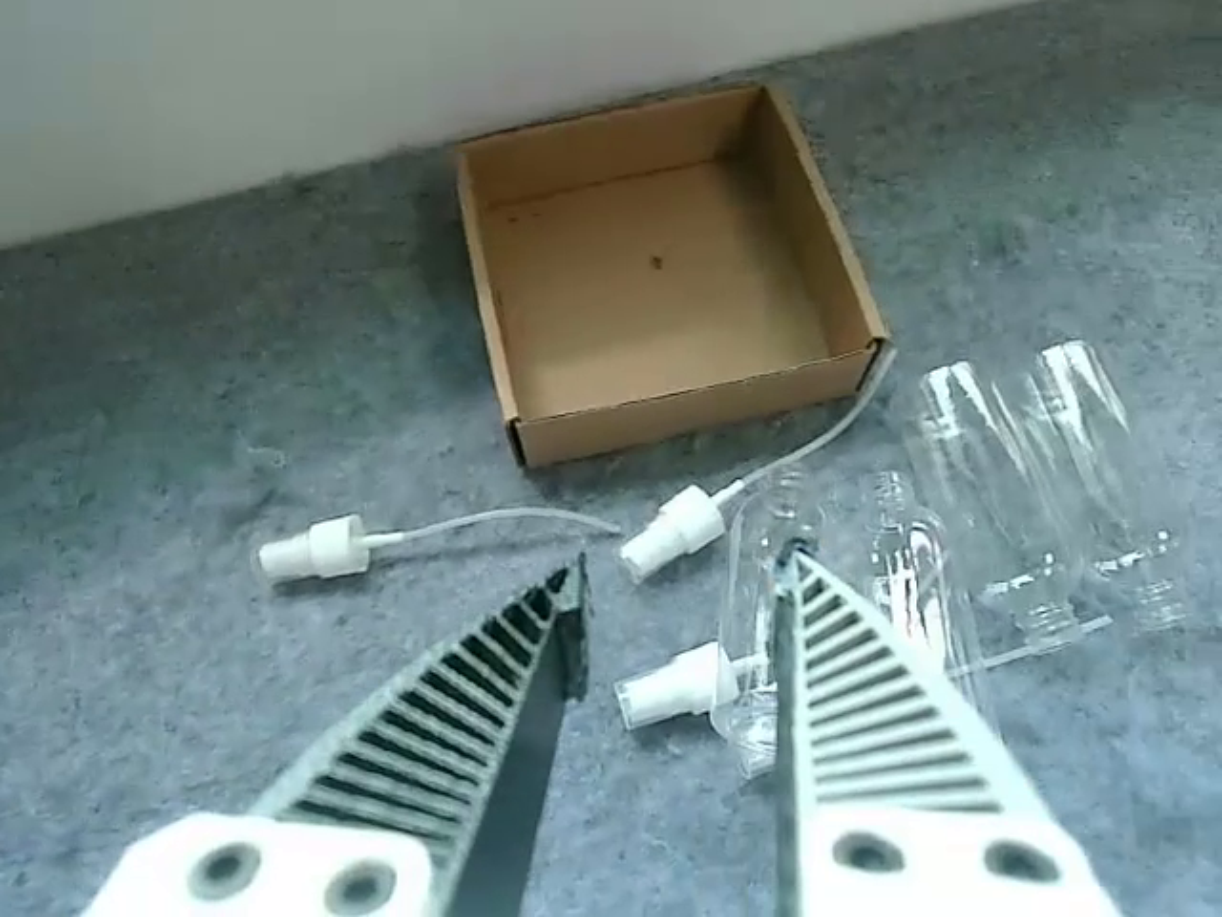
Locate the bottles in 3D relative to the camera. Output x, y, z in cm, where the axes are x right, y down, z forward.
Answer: (15.4, 0.7, 35.3)
